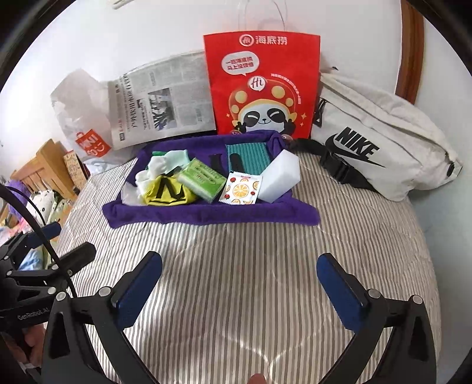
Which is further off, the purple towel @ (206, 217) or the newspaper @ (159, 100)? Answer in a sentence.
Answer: Of the purple towel @ (206, 217) and the newspaper @ (159, 100), the more distant from the viewpoint is the newspaper.
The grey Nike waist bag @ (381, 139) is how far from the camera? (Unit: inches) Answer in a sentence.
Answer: The grey Nike waist bag @ (381, 139) lies at roughly 10.0 inches from the camera.
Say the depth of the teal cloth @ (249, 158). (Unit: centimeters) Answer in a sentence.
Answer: The distance from the camera to the teal cloth @ (249, 158) is 36.6 centimeters.
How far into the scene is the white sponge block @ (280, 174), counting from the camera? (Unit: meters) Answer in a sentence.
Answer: The z-distance from the camera to the white sponge block @ (280, 174) is 0.257 meters.
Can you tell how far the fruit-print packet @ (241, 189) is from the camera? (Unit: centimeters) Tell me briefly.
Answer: The fruit-print packet @ (241, 189) is at a depth of 31.5 centimeters.
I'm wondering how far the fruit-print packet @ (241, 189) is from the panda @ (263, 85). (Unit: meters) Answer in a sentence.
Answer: distance from the panda @ (263, 85) to the fruit-print packet @ (241, 189) is roughly 0.223 meters
